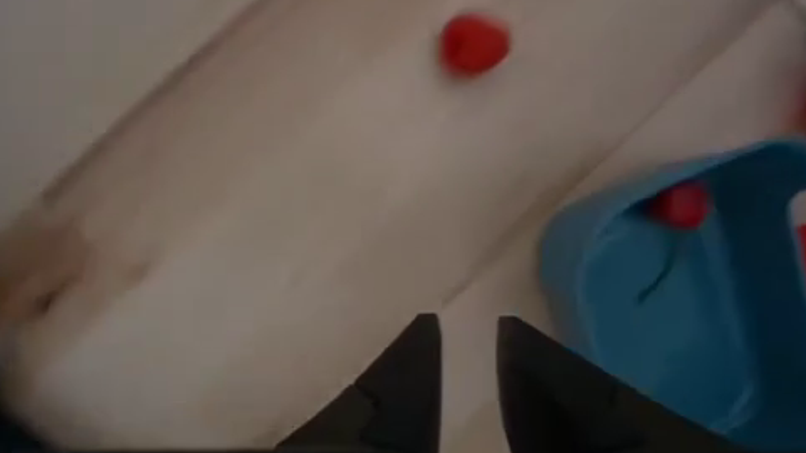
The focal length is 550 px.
> In an unmirrored copy of the camera image, which side of the small red berry at <476, 42> would the small red cherry at <677, 207> appear on: left or right? Answer in JSON.
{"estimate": "right"}
> Suppose a caption reads 'the small red cherry at <677, 207> appears on the right side of the small red berry at <476, 42>'. Is the caption in error? Answer in JSON.
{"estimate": "no"}
> Reading the image from its top edge downward, does the small red berry at <476, 42> come before the small red cherry at <677, 207>? Answer in JSON.
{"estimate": "yes"}
> If y grows downward from the top of the photo, does the small red cherry at <677, 207> have a smaller y than the small red berry at <476, 42>? Answer in JSON.
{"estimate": "no"}
